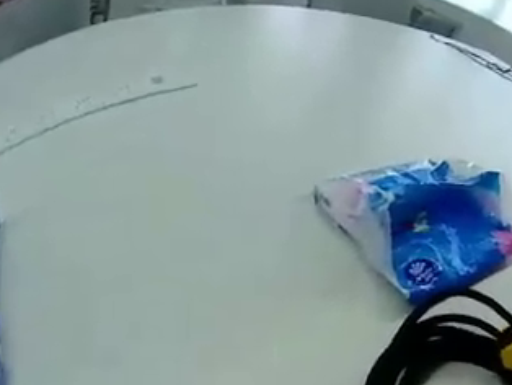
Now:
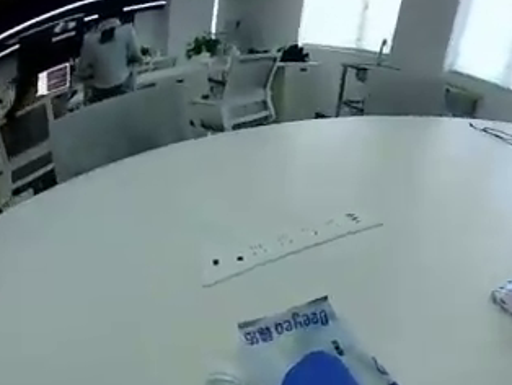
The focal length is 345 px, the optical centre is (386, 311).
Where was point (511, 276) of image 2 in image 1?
[380, 165]
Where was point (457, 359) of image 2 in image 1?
[139, 318]
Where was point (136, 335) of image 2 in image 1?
out of view
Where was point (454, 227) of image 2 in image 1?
[315, 94]
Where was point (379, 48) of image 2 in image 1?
out of view
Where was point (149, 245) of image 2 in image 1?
out of view
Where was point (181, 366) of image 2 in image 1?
out of view
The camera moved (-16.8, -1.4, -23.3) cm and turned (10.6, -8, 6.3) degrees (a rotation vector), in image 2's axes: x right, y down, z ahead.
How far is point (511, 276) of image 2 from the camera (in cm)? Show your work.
In image 1: (380, 165)
Lens distortion: too large to triangulate
Estimated depth ≈ 50.6 cm
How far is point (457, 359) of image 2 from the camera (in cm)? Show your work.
In image 1: (139, 318)
Lens distortion: too large to triangulate
Estimated depth ≈ 36.9 cm
